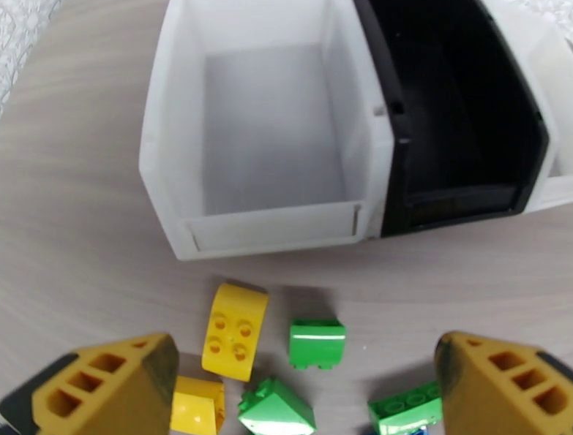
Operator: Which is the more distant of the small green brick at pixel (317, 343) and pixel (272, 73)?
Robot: Pixel (272, 73) sits farther back.
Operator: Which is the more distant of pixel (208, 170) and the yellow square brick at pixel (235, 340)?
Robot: Pixel (208, 170) sits farther back.
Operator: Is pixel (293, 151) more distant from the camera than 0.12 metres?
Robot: yes
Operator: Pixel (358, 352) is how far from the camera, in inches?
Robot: It's about 7.5 inches away.
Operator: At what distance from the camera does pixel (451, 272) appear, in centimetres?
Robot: It's about 19.7 centimetres away.
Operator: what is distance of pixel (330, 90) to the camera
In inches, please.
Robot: It's 8.3 inches away.
